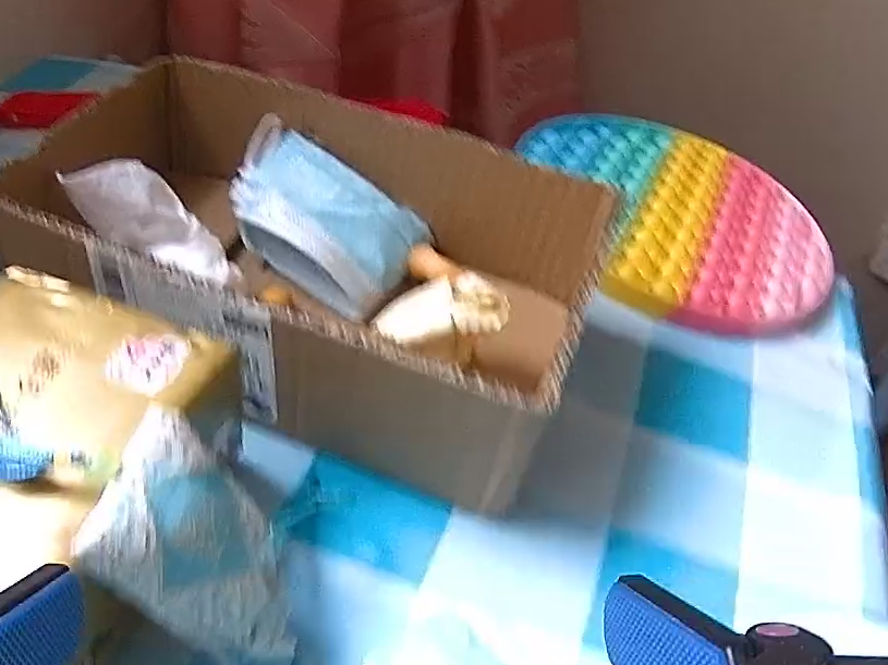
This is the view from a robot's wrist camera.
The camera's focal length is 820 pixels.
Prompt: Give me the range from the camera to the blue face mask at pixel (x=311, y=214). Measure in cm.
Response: 34.1 cm

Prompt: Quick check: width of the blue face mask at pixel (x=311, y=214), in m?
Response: 0.057 m

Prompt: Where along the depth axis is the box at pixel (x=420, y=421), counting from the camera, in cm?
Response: 26.0 cm

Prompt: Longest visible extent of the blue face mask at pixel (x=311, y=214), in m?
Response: 0.087 m

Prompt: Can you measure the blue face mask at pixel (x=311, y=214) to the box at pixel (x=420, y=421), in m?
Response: 0.123 m

